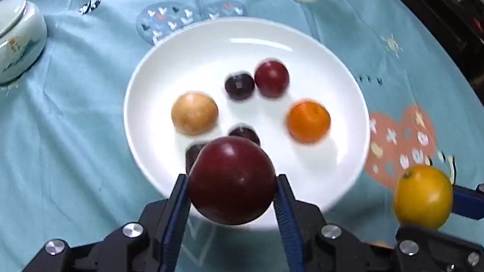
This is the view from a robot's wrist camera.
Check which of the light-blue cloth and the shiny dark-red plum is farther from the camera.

Of the light-blue cloth and the shiny dark-red plum, the one sitting further away is the light-blue cloth.

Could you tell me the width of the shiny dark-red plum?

The real-world width of the shiny dark-red plum is close to 1.5 inches.

